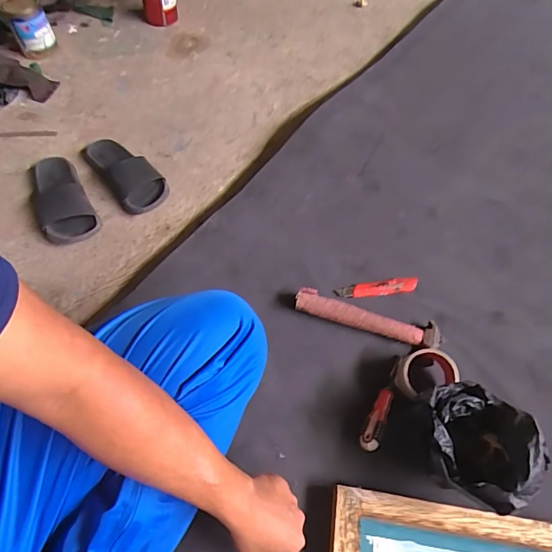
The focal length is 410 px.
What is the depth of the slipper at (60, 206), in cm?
91.2
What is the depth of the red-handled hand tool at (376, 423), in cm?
65.9
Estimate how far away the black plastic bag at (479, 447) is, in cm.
58.6
